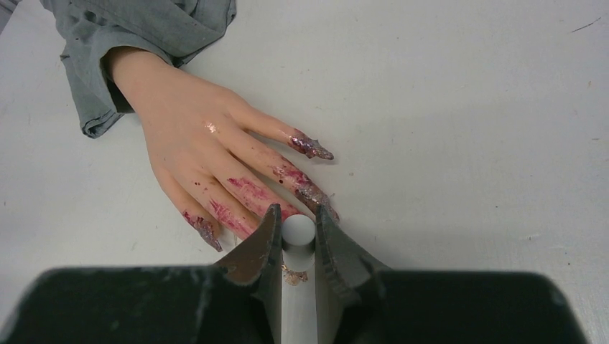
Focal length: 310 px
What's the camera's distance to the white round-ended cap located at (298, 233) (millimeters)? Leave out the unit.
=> 129
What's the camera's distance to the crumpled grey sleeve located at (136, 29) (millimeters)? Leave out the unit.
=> 251
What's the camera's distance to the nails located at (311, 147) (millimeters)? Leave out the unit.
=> 183
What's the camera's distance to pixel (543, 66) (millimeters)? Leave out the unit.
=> 165
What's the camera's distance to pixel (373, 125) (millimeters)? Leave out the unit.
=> 193
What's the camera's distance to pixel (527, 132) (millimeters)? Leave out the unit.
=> 156
